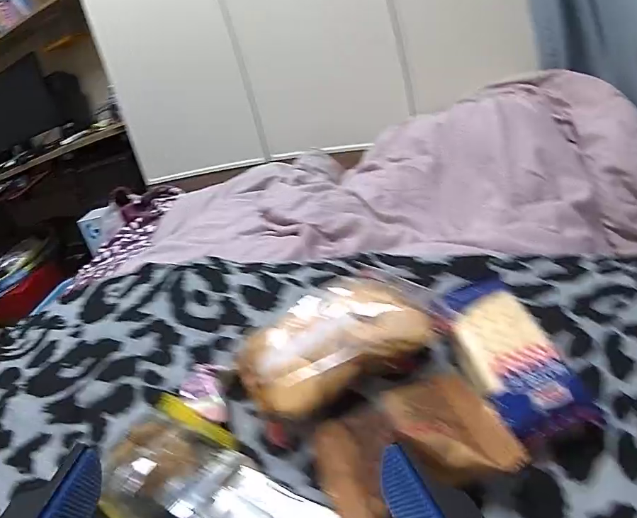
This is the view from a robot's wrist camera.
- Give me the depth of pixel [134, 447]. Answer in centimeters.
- Around 16.7 cm
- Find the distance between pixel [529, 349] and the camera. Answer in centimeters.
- Around 19.1 cm
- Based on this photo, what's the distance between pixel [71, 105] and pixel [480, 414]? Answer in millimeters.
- Around 1959 mm
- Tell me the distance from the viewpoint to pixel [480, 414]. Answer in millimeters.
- Around 159 mm
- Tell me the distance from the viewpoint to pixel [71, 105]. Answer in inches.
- Around 62.7 in
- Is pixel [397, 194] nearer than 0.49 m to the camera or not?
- No
